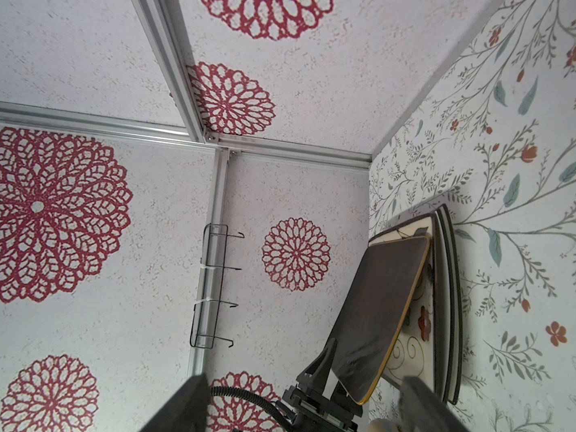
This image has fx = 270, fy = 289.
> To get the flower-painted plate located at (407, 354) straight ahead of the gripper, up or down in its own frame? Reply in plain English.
For pointing at the flower-painted plate located at (407, 354), the required vertical shift in the end effector's frame is down.
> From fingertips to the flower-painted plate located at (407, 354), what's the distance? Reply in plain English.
Right now, the flower-painted plate located at (407, 354) is 32.7 centimeters from the gripper tips.
